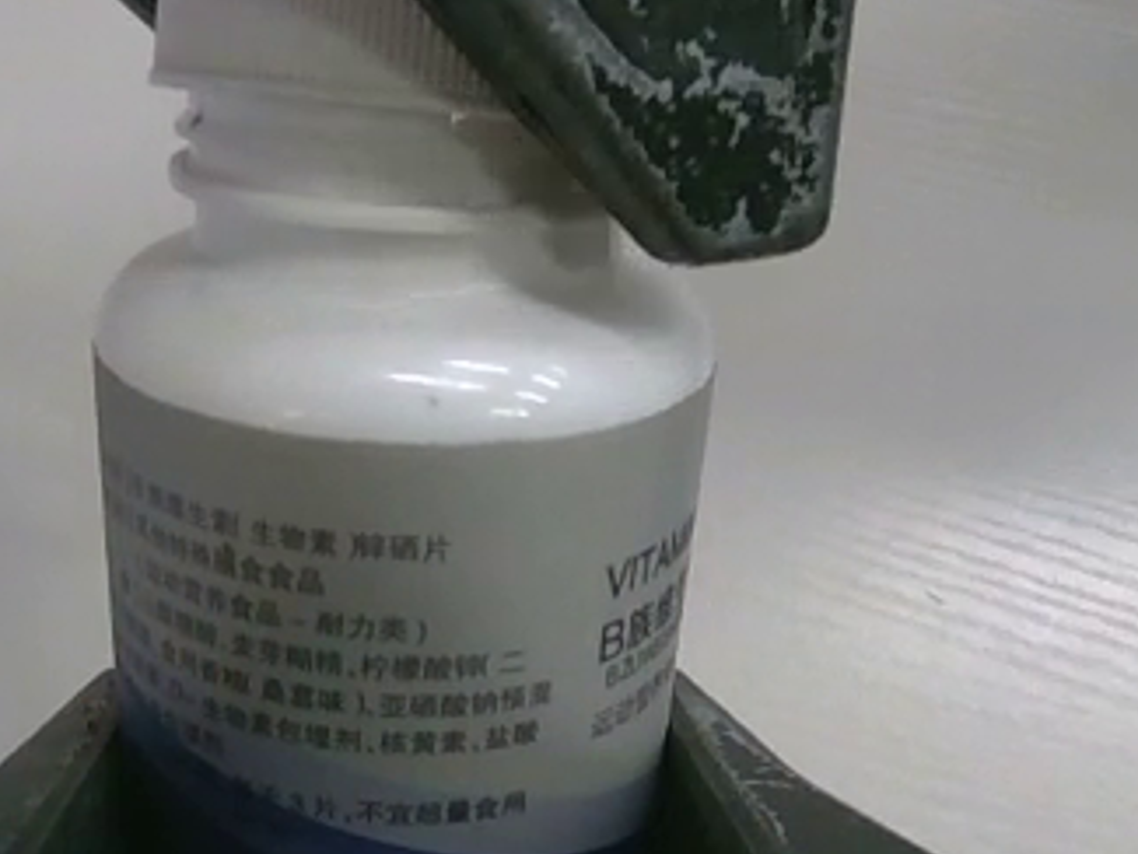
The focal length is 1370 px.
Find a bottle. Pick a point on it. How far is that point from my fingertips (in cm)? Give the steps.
Where the fingertips would meet: pixel (404, 702), depth ≈ 14.9 cm
Bottle: pixel (404, 397), depth ≈ 9.2 cm
Ahead = object depth − fingertip depth = 9.2 − 14.9 = -5.7 cm
Right of the fingertips ≈ 0.1 cm
Down from the fingertips ≈ -2.7 cm
Total distance = √(ahead² + right² + down²) = √((-5.7)² + 0.1² + (-2.7)²) = 6.3 cm
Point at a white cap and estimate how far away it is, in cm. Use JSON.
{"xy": [281, 1], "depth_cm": 8.8}
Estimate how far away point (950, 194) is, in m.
0.35
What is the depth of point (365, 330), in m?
0.09
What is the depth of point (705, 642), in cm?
33.6
